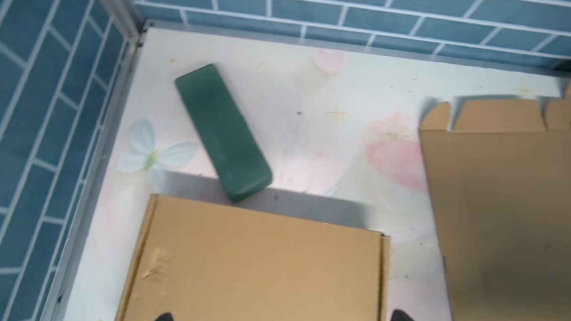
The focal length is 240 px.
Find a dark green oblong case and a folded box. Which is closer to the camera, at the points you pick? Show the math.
Dark green oblong case: at (223, 132), depth ≈ 33.8 cm
Folded box: at (254, 283), depth ≈ 26.3 cm
Compare the depths: 26.3 < 33.8
Closer to the camera: folded box
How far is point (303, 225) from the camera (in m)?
0.281
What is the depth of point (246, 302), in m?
0.258
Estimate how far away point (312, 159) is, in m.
0.362
